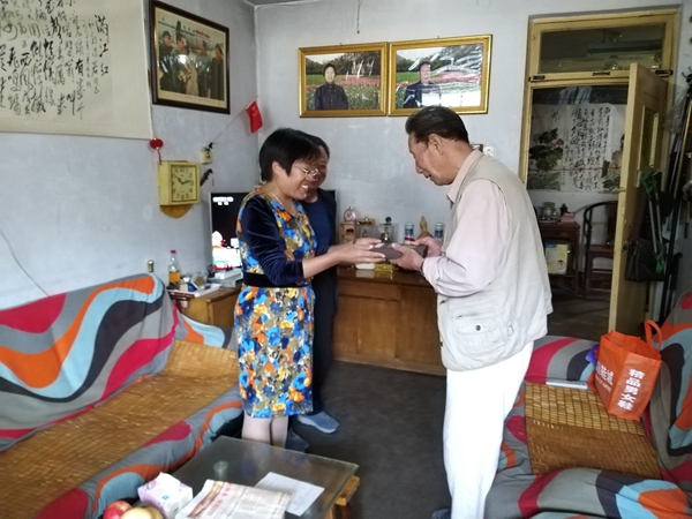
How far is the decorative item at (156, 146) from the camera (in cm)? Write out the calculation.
Endpoints: (149, 140), (161, 162)
Physical size ≈ 15.5 cm
Apparent size = sqrt((161 - 149)^2 + (162 - 140)^2) = 25 px
Focal length ≈ 520 px
Depth = focal length * physical size / apparent size = 520 * 15.5 / 25 = 322.4 cm
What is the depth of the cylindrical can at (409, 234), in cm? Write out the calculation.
Endpoints: (409, 223), (409, 244)
Physical size ≈ 16.5 cm
Apparent size = 244 - 223 = 21 px
Depth = focal length * physical size / apparent size = 520 * 16.5 / 21 = 408.6 cm
